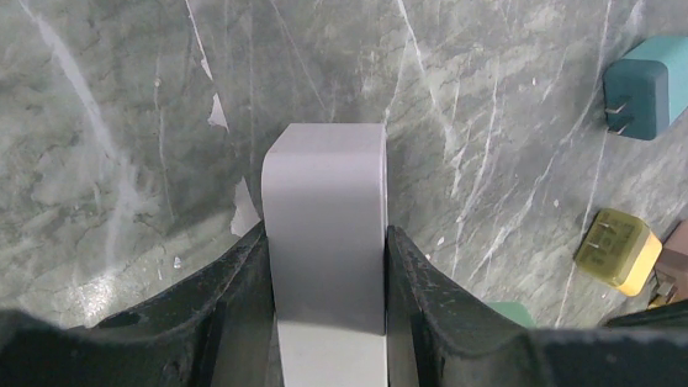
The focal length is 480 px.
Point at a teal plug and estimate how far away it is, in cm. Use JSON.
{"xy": [649, 84], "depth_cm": 23.8}
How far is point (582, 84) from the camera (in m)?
0.248
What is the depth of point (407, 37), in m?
0.182
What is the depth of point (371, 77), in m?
0.178
